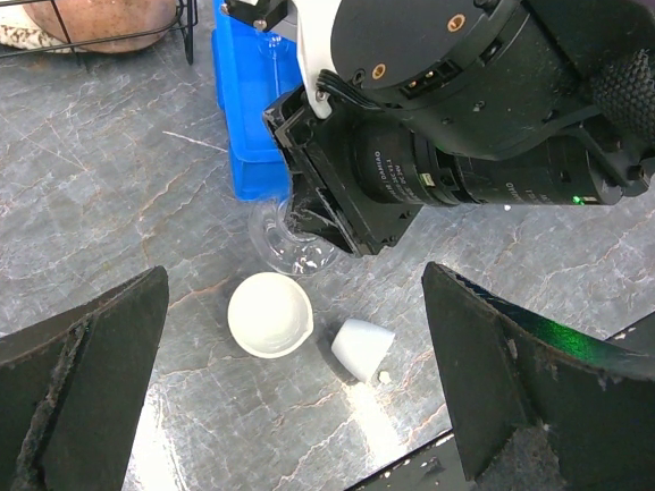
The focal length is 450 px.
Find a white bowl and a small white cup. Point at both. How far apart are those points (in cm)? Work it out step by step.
White bowl: at (269, 309), depth ≈ 35.1 cm
Small white cup: at (360, 346), depth ≈ 33.2 cm
Offset across the image ≈ 7.3 cm
Depth offset = 35.1 - 33.2 = 1.9 cm
Straight-line distance = sqrt(offset across the image^2 + depth offset^2) = sqrt(7.3^2 + 1.9^2) = 7.5 cm
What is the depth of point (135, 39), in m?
0.378
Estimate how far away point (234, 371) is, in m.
0.344
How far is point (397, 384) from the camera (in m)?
0.363
